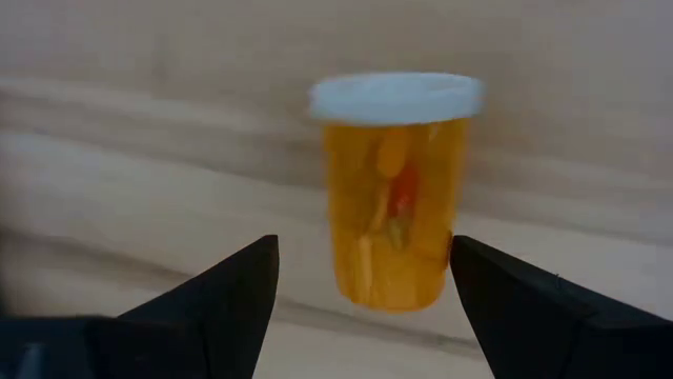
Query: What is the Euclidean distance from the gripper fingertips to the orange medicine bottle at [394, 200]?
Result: 2 centimeters
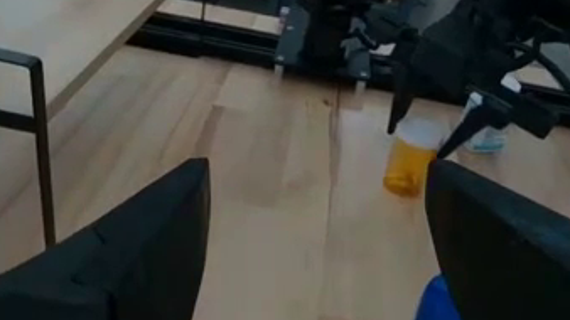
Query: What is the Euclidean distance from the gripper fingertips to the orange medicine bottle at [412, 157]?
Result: 41 centimeters
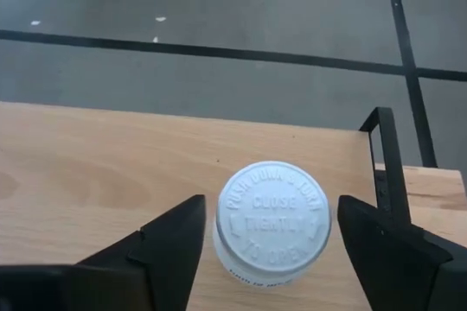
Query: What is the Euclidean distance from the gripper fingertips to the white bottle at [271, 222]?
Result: 1 centimeter
